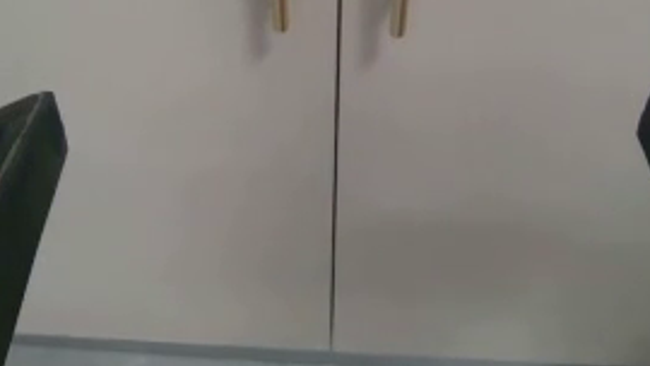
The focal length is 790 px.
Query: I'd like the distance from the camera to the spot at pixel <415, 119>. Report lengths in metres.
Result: The camera is 0.622 m from the spot at pixel <415, 119>.
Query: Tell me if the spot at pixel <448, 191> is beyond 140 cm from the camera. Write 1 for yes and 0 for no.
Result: 0
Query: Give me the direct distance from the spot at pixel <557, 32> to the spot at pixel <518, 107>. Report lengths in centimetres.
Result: Looks like 7.3 cm.
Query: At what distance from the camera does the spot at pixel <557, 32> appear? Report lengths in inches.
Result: Roughly 21.9 in.
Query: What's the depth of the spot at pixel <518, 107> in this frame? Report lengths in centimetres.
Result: The camera is 61.1 cm from the spot at pixel <518, 107>.
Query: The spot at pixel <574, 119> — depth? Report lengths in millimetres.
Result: 618 mm.
